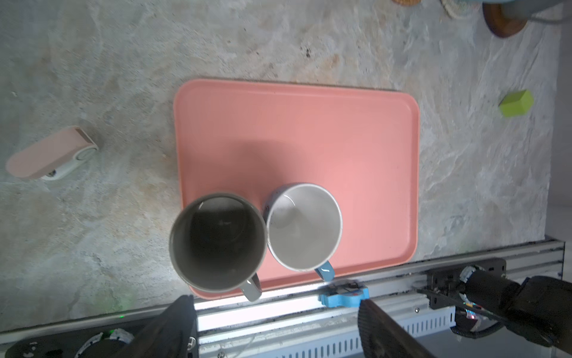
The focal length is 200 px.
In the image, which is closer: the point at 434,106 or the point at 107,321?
the point at 107,321

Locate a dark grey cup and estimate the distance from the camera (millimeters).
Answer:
[217,242], 273 millimeters

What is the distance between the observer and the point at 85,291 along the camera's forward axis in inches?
9.58

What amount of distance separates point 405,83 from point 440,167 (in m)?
0.158

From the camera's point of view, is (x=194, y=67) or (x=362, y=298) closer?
(x=194, y=67)

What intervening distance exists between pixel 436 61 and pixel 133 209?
20.70 inches

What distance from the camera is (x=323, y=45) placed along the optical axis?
0.304 meters

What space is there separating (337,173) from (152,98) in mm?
271

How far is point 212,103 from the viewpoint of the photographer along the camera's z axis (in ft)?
0.868

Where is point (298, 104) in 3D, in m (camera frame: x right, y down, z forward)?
(0.028, -0.112, 0.293)

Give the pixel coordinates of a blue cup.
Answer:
(304, 226)

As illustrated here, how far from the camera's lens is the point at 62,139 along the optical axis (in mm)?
203

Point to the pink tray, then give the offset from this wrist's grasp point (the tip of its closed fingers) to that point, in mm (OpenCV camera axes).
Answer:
[309,130], offset (45, -129, 204)

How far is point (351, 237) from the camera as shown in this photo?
12.96 inches

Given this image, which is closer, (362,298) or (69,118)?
(69,118)

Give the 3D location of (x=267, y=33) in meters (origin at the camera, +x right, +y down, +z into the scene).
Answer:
(-0.016, -0.201, 0.280)

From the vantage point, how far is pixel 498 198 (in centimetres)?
41.3

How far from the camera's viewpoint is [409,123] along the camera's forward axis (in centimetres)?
34.3

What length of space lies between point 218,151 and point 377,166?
0.829 feet

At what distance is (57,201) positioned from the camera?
231 mm
